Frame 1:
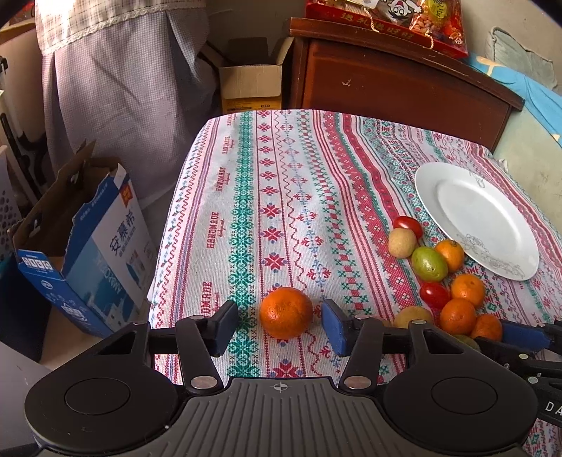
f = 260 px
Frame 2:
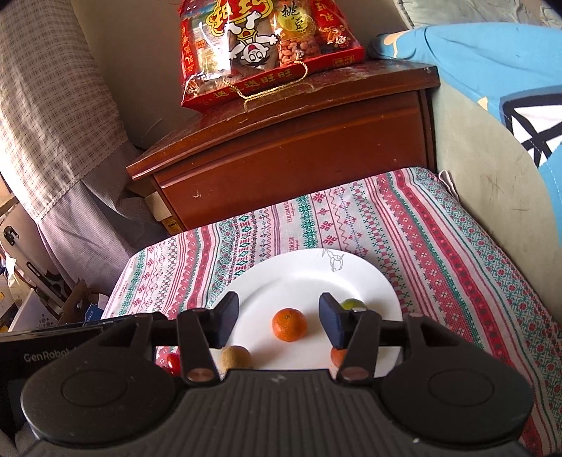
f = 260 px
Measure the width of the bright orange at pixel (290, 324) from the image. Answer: 3.3 centimeters
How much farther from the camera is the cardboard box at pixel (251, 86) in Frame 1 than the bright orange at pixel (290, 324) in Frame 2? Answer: 23.3 centimeters
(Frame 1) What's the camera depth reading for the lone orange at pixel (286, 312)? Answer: 14.5 centimeters
